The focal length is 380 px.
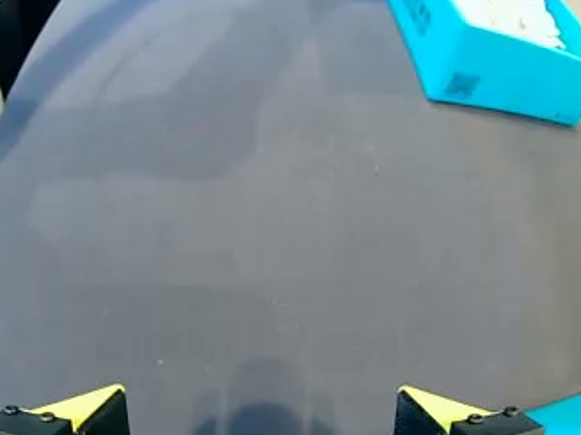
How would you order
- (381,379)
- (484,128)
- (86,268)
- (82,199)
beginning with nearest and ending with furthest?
(381,379), (86,268), (82,199), (484,128)

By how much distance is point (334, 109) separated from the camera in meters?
0.459

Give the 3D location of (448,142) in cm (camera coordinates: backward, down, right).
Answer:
(-45.0, -10.0, 20.5)

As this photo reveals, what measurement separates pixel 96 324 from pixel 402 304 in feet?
1.014

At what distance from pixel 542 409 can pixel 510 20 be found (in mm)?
595

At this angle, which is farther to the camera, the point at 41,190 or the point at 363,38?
the point at 363,38

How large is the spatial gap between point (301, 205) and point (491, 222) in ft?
0.757

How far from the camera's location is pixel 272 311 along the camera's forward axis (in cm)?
34.7

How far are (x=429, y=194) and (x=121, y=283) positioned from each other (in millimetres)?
351

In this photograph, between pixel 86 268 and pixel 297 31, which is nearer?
pixel 86 268

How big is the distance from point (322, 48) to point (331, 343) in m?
0.407

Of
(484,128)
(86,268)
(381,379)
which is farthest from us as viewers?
(484,128)

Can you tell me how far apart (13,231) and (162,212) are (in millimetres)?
200

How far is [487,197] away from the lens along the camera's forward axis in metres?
0.419

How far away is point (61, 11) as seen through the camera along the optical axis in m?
0.567

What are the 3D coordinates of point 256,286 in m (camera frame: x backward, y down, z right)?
(-0.356, 0.067, -0.032)

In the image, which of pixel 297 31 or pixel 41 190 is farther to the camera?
pixel 297 31

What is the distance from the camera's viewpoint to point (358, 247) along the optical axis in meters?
0.380

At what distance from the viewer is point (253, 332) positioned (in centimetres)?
33.7

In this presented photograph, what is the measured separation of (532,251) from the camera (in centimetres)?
39.3

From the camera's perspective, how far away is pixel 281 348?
0.332 meters

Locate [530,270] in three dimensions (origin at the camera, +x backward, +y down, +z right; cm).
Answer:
(-38.2, 5.6, 29.1)

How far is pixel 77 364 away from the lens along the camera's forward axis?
0.308 meters
